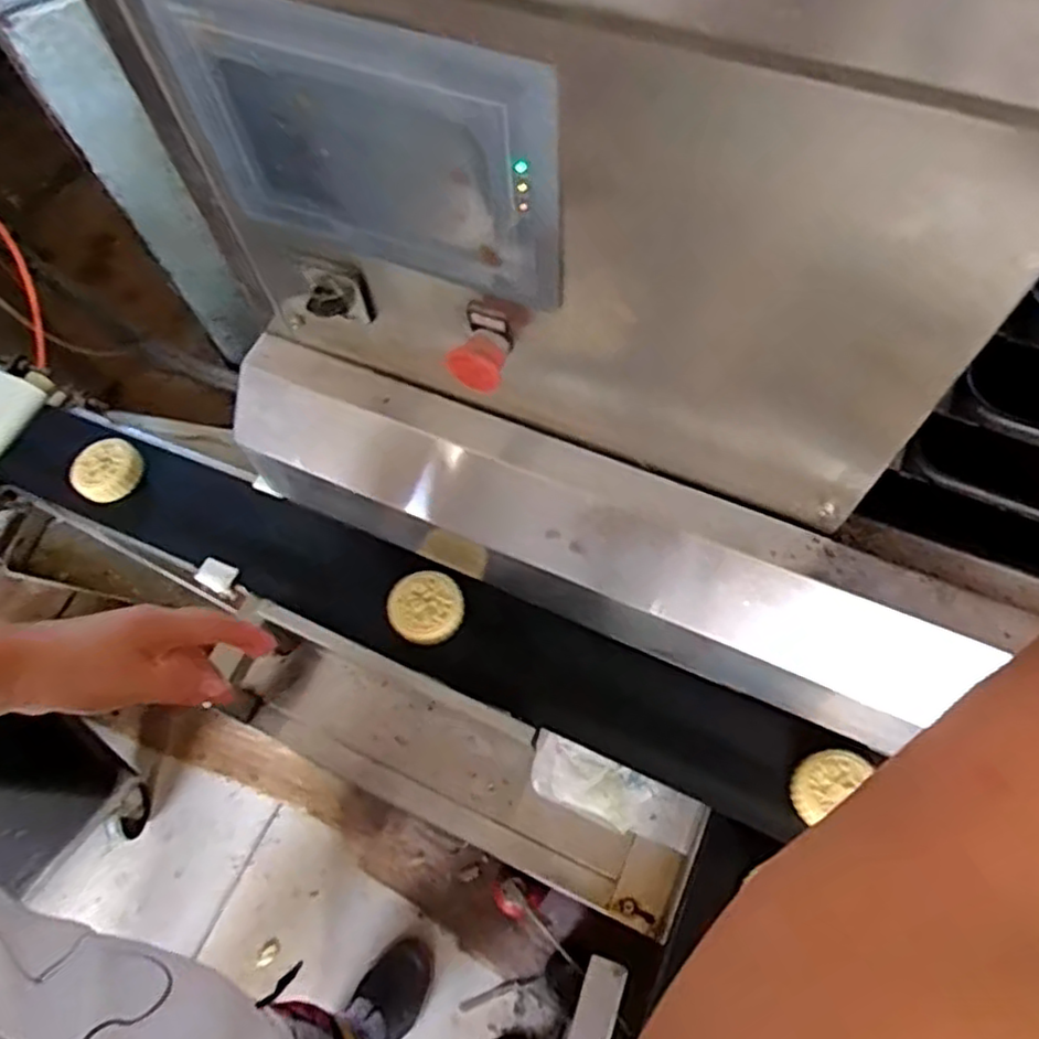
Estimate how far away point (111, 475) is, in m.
0.84
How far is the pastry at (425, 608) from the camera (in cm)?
75.2
